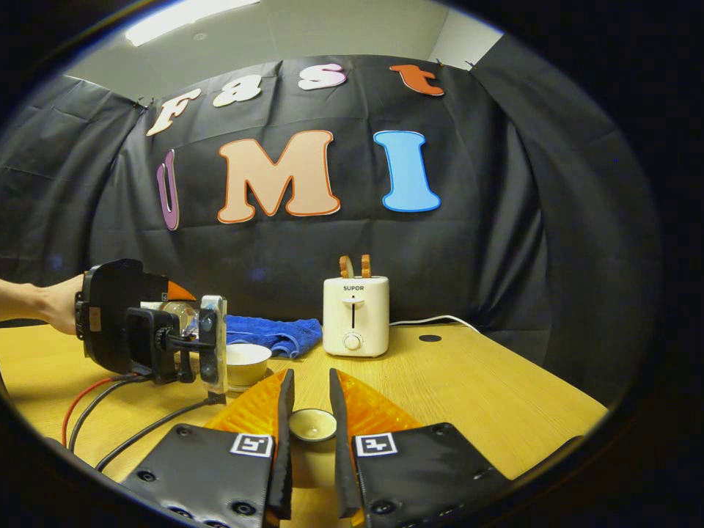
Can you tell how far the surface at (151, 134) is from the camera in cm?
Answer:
About 65 cm
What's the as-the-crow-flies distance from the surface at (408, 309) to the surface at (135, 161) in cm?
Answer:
About 139 cm
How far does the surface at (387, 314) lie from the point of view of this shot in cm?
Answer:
About 41 cm
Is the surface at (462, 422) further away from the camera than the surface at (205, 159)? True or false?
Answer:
False
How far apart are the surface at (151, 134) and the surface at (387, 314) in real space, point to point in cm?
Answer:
About 134 cm
